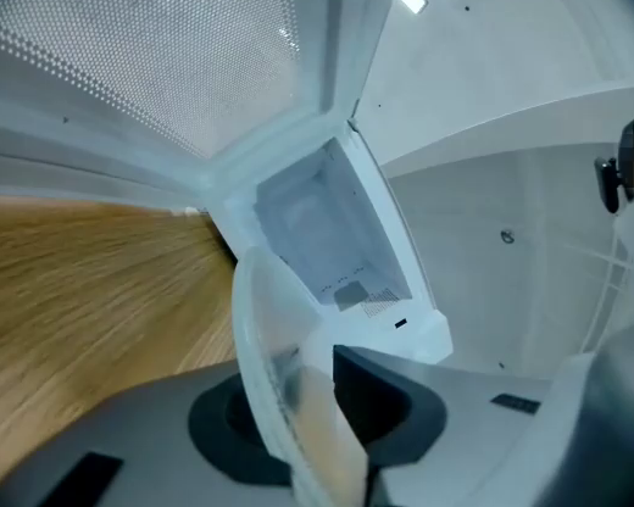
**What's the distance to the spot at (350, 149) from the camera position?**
8.8 inches or so.

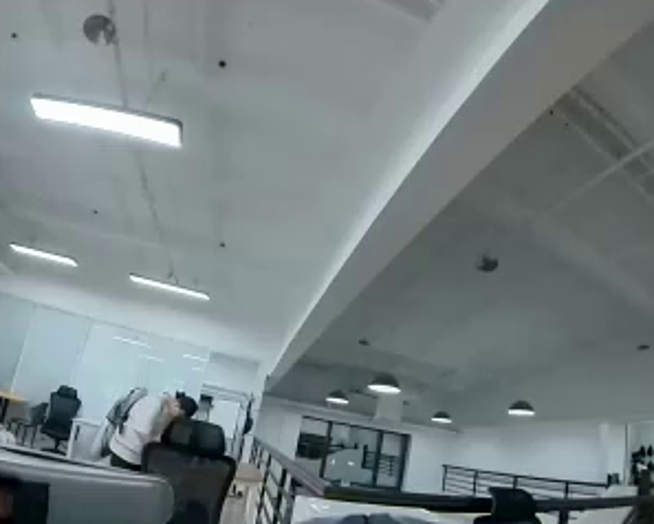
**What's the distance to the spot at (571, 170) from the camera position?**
80.1 inches or so.

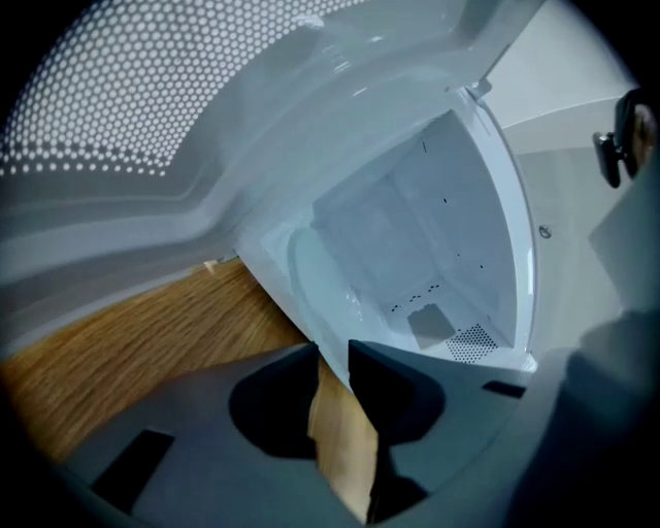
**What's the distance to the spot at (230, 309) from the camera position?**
4.3 inches or so.

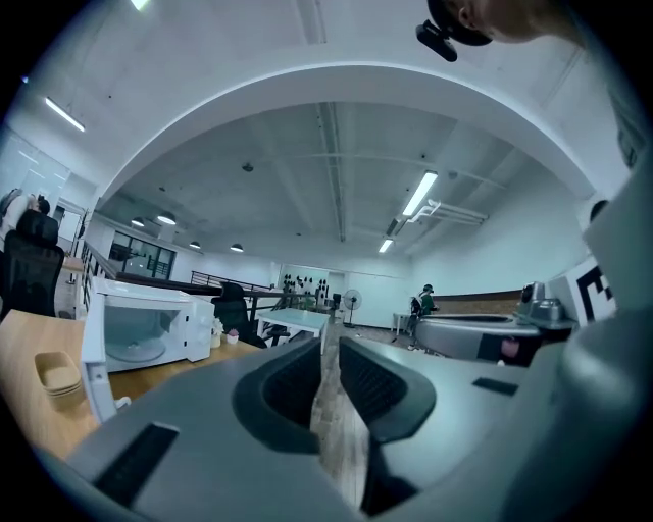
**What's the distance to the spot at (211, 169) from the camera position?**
88.5 inches or so.

